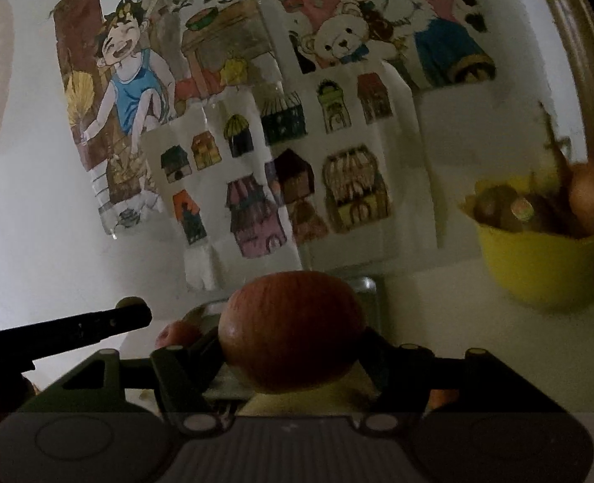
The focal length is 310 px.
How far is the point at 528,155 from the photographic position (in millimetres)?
330

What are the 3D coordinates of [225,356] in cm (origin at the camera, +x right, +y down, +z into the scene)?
(-2.8, 4.5, 11.4)

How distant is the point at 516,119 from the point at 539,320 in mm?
265

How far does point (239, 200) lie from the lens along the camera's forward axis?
0.420 meters

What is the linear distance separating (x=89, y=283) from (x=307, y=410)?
552mm

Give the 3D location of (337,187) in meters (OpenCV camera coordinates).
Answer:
(0.052, -0.069, 0.391)

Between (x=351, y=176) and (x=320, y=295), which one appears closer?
(x=320, y=295)

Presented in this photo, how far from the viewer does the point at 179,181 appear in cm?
42.6

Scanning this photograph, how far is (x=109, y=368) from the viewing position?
0.240 ft

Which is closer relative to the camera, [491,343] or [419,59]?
[491,343]

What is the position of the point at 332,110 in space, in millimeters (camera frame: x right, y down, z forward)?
(45, -164, 360)

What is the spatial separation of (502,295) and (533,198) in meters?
0.128

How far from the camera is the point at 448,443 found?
4.3 cm

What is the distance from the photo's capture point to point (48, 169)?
462 mm

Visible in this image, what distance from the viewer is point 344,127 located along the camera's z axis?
367mm

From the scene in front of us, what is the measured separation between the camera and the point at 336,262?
0.421 meters

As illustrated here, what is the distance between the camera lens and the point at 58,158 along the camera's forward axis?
44.8cm

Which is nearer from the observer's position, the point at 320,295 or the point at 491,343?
the point at 320,295

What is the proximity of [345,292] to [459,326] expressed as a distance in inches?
8.99

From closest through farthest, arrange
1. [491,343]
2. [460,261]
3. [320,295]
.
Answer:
[320,295], [491,343], [460,261]

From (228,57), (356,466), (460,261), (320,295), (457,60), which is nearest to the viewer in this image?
(356,466)

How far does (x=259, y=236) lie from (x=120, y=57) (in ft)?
1.211

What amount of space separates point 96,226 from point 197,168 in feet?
0.823
